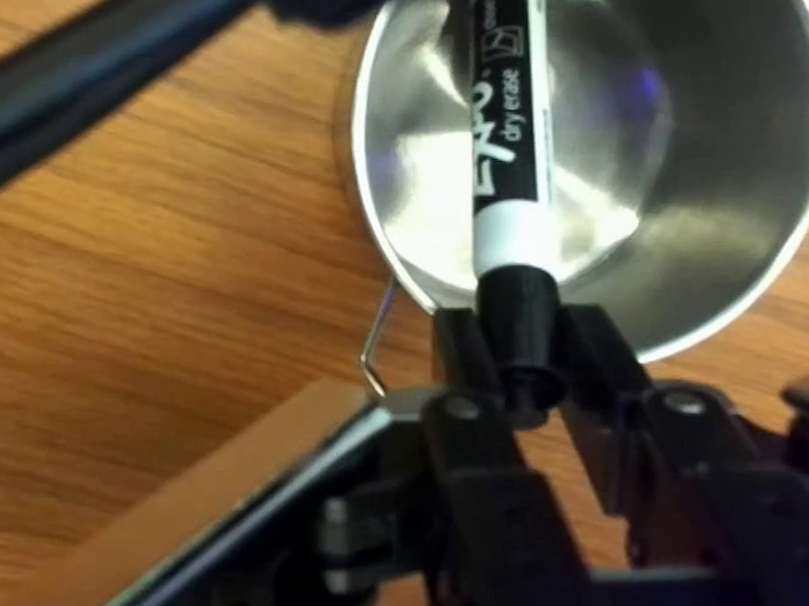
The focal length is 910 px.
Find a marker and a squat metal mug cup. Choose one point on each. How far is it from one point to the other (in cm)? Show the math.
Marker: pixel (514, 233), depth ~ 16.8 cm
Squat metal mug cup: pixel (690, 47), depth ~ 21.8 cm
Gap across the image ~ 6.8 cm
Depth gap = 21.8 - 16.8 = 5.0 cm
Total distance = sqrt(gap across the image**2 + depth gap**2) = sqrt(6.8**2 + 5.0**2) = 8.4 cm
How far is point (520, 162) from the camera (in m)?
0.174
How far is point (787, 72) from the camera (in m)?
0.192
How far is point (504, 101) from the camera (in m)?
0.179
